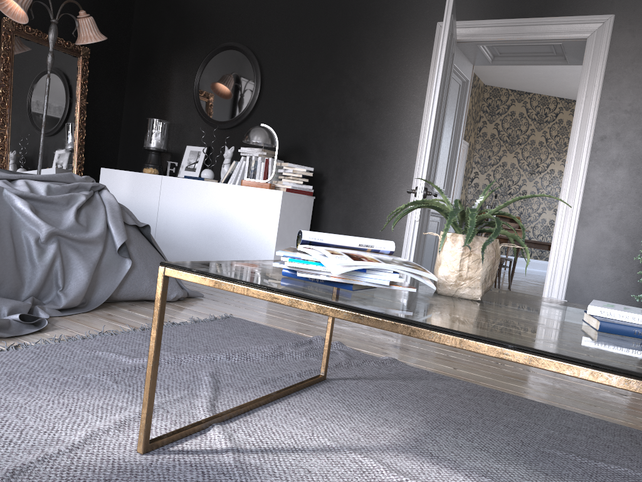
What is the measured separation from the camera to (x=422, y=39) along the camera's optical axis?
495 cm

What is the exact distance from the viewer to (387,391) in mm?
2495

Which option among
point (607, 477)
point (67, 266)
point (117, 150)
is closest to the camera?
point (607, 477)

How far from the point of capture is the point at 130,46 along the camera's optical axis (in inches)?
266

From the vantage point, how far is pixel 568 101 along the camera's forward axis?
479 inches

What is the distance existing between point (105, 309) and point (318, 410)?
5.81 feet

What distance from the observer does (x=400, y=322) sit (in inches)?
47.6

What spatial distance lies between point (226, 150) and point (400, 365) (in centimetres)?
341

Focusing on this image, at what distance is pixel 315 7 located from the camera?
5486 mm

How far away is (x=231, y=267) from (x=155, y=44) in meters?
5.75

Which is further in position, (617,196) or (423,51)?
(423,51)

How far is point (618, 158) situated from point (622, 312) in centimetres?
321

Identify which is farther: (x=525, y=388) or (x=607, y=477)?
(x=525, y=388)

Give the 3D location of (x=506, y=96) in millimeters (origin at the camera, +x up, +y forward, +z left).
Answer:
(3354, 12026, -4022)

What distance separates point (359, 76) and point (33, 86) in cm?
336

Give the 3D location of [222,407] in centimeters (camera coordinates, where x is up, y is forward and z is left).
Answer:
(-57, 204, 36)

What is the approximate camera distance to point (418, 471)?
1.75 metres

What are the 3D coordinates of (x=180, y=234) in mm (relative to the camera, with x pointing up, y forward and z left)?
(175, 5480, 1388)

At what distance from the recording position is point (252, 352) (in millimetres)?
2721

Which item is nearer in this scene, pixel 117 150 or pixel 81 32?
pixel 81 32

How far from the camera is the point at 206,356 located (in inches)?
101

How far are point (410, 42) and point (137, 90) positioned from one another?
3462mm

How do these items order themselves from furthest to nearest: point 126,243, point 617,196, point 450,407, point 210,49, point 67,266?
point 210,49, point 617,196, point 126,243, point 67,266, point 450,407
